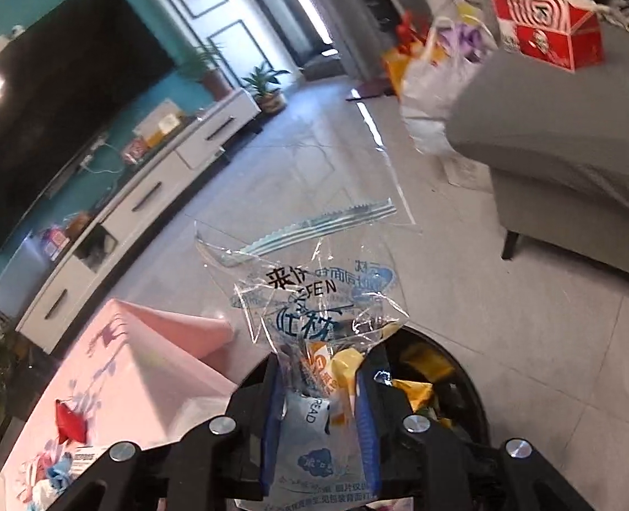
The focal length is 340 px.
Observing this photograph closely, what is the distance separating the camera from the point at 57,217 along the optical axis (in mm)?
1642

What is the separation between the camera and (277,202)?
1386 millimetres

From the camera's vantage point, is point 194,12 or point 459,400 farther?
point 194,12

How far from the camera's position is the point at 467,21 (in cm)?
70.6

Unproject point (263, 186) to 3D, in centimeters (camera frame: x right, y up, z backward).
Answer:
(-23.8, 32.1, -155.6)

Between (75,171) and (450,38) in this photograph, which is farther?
(75,171)

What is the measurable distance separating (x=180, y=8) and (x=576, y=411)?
2.78m

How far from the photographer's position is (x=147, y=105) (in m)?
1.86

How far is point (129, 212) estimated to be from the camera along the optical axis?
1.72 meters

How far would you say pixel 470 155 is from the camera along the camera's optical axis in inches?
19.77

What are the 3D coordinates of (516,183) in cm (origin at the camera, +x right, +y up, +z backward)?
(34.5, 12.9, -50.1)

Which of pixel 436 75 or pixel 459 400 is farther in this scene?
pixel 436 75

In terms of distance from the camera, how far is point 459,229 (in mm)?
822

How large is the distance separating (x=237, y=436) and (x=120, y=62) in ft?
7.66

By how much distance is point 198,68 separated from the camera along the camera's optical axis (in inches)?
77.76

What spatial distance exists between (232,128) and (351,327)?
214.0cm

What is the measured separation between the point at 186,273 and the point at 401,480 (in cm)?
143.2

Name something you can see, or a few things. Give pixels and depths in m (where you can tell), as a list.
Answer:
- red box (546, 27): 0.356 m
- clear printed plastic wrapper (314, 298)
- grey sofa (602, 148): 0.294 m
